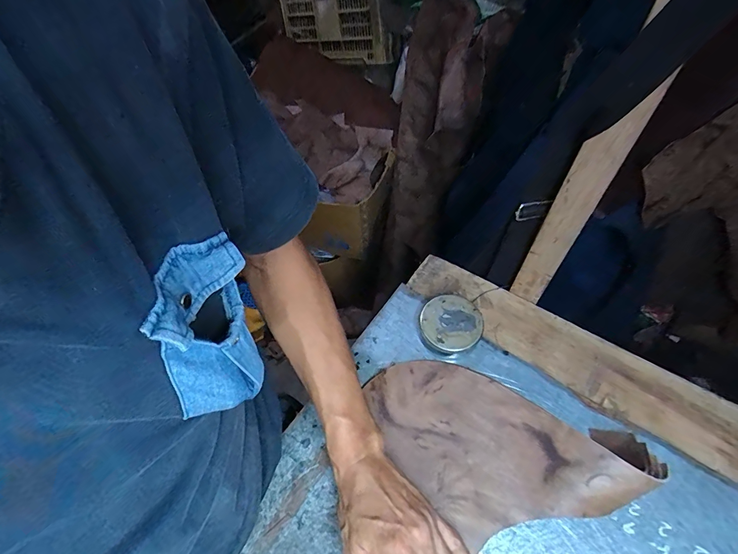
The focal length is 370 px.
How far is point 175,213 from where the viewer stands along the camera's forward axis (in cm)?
21.2

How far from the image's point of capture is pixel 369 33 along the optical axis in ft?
4.576

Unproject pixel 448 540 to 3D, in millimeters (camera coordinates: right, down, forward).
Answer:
(70, 232, 329)

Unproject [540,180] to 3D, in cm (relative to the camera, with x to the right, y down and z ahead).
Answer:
(53.2, -29.8, 116.1)

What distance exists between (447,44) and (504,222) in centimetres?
61.1

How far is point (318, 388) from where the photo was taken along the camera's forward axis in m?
0.356

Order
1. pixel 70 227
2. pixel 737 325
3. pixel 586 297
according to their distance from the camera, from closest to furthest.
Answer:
pixel 70 227 → pixel 737 325 → pixel 586 297

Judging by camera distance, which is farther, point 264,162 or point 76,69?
point 264,162

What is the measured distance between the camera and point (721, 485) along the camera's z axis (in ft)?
1.220

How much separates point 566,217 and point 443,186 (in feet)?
3.231

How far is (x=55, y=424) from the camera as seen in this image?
17.5 cm

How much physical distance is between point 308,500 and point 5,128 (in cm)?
37.1

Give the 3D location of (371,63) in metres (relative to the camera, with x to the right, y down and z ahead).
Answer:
(0.009, -0.830, 1.453)

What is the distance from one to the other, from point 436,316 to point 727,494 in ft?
1.081

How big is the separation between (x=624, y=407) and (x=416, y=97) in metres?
1.162

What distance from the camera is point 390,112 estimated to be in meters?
1.433

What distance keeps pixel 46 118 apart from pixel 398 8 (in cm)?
143.3

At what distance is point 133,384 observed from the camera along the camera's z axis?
0.647 ft

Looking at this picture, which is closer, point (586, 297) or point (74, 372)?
point (74, 372)

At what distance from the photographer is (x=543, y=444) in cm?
37.3

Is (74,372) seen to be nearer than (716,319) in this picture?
Yes

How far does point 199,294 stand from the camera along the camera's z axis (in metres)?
0.237

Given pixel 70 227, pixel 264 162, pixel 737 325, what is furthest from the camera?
pixel 737 325
